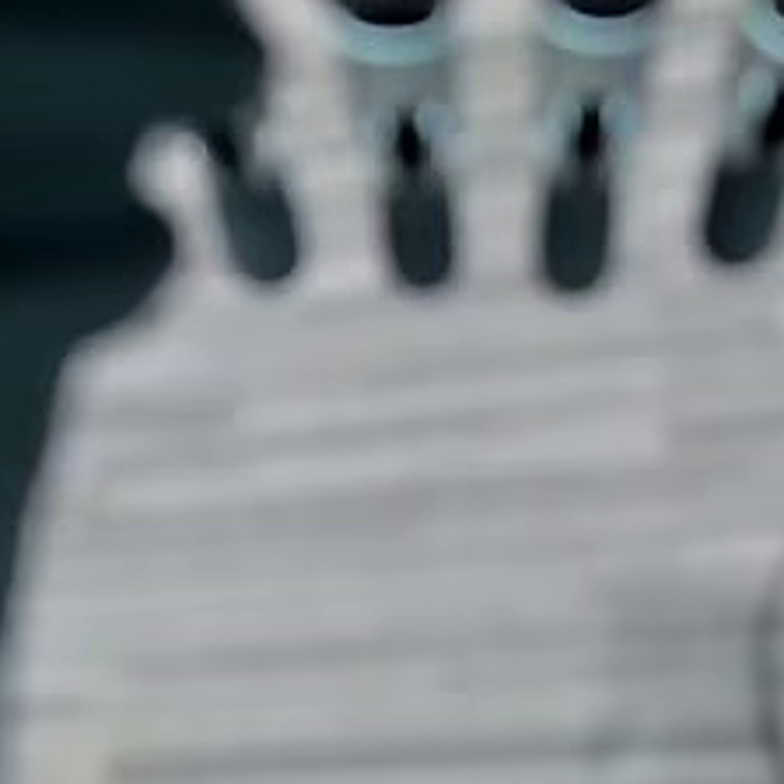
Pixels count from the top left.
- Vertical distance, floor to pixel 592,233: 49.0 cm.
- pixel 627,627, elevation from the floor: 0.0 cm.
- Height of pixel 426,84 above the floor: 52.2 cm.
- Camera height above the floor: 60.5 cm.
